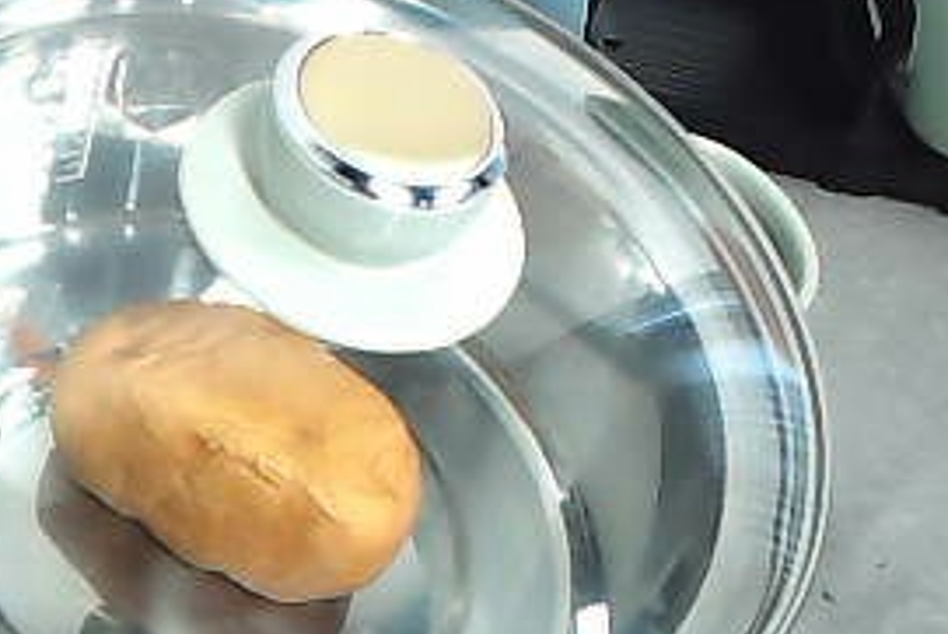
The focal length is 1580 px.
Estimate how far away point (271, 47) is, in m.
0.406
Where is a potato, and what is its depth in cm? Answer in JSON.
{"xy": [218, 425], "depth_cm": 36.4}
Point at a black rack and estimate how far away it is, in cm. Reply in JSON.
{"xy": [778, 57], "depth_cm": 67.5}
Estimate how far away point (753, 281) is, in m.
0.392
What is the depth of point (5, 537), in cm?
39.9
